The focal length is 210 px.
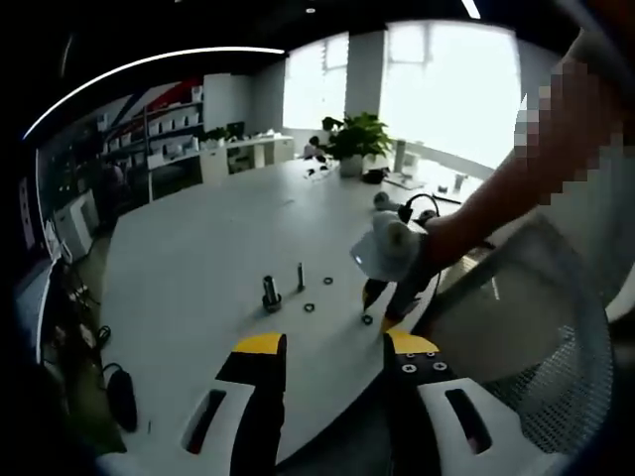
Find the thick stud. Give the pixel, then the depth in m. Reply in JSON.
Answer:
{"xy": [271, 293], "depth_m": 0.332}

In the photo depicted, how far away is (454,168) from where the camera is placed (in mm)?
2022

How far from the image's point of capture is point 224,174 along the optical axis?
270.4 cm

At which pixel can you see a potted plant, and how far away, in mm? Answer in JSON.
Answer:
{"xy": [356, 138], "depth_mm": 933}

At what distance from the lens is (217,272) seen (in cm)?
41.8

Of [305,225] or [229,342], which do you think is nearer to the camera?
[229,342]

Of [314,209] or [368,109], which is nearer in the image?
[314,209]

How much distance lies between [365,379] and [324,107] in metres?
3.816

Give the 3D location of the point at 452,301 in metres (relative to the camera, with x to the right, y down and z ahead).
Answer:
(0.227, 0.110, 0.338)

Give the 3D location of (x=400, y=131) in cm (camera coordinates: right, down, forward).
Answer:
(85.5, -140.7, 228.1)

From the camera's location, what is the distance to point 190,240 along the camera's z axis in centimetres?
51.5

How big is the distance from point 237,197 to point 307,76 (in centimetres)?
370.3

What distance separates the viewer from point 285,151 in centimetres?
339.0

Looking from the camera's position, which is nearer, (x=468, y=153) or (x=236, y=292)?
(x=236, y=292)

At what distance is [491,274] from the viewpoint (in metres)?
0.259

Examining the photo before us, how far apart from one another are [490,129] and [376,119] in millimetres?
1707

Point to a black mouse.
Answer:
(121, 397)

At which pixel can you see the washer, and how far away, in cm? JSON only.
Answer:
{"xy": [367, 320], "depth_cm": 34.1}

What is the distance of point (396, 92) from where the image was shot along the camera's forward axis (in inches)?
81.15

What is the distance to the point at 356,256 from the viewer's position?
24.2cm

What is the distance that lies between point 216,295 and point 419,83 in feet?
9.123
